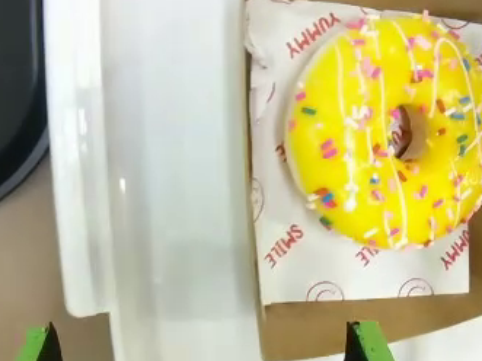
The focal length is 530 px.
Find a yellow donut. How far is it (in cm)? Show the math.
Position in the image: (386, 70)
Edge pixels: (393, 19), (393, 248)
Apparent size = 248 - 19 = 229 px
Real size ≈ 8.8 cm
Distance from the camera = focal length * real size / apparent size = 530 * 8.8 / 229 = 20.4 cm
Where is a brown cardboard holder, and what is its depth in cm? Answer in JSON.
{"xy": [296, 329], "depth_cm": 20.8}
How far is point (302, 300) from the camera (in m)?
0.222
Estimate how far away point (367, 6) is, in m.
0.203
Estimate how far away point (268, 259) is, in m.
0.215
